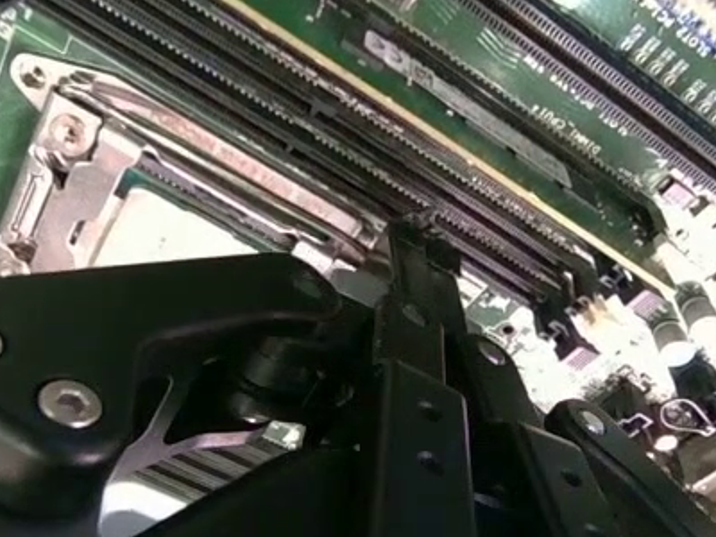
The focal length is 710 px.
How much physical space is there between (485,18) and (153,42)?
0.066 meters

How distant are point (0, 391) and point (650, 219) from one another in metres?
0.128

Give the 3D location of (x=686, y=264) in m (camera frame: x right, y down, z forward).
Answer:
(0.076, -0.001, 0.164)

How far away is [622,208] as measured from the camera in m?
0.149

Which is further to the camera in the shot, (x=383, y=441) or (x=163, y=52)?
(x=163, y=52)

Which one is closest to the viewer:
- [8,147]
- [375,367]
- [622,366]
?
[375,367]

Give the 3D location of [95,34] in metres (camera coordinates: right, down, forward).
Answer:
(-0.052, -0.046, 0.142)

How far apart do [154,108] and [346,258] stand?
54mm

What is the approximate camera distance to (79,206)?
0.162 meters

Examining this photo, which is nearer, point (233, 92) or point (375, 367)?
point (375, 367)

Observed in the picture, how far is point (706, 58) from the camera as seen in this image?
0.460 ft

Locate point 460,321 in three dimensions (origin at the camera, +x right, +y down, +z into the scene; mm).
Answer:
(20, 10, 137)

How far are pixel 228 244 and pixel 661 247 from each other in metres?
0.094

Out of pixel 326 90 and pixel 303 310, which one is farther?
pixel 326 90

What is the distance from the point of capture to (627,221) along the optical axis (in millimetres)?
146

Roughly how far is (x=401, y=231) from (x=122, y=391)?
0.287ft

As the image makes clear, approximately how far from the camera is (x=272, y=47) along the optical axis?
143 millimetres

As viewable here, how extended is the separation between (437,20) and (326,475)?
0.309ft

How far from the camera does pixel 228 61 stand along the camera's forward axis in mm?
143

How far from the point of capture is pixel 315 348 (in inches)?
4.32

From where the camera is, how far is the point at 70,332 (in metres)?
0.082

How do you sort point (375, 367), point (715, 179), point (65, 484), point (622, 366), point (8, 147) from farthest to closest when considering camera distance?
1. point (622, 366)
2. point (8, 147)
3. point (715, 179)
4. point (375, 367)
5. point (65, 484)

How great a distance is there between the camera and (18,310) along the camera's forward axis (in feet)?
0.266
